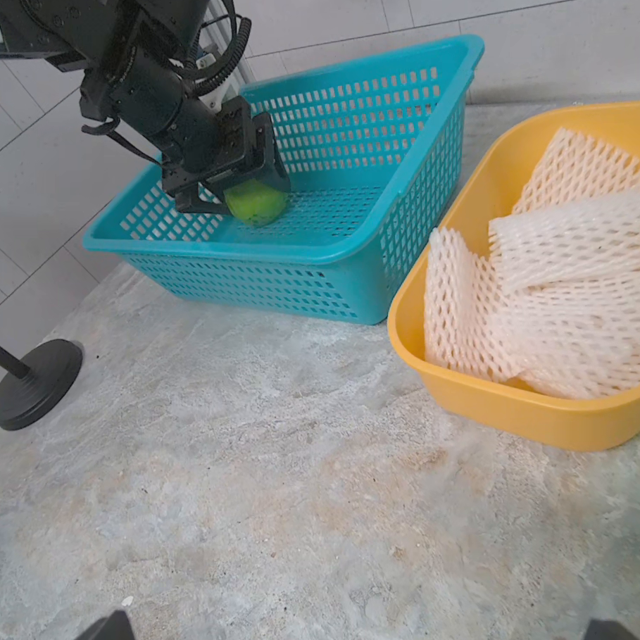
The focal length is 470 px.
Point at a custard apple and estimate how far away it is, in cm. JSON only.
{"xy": [255, 204], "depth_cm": 52.1}
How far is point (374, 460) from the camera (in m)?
0.331
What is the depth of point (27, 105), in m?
0.607
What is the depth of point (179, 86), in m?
0.412
